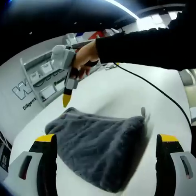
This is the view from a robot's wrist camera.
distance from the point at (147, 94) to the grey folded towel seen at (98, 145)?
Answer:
232 mm.
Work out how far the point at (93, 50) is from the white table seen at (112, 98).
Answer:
212 mm.
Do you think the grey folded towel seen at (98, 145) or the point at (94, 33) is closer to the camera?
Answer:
The grey folded towel seen at (98, 145).
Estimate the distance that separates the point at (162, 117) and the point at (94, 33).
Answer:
5110 mm.
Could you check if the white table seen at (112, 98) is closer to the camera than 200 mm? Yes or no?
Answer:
No.
